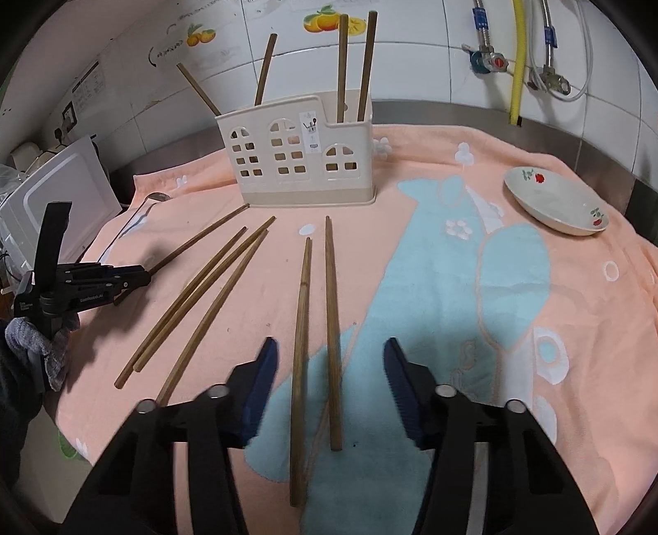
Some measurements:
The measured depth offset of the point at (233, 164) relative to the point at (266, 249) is four centimetres.
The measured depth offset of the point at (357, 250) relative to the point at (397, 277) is three centimetres.
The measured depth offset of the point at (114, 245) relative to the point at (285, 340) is fifteen centimetres.
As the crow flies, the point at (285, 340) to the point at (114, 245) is thirty-nine centimetres.
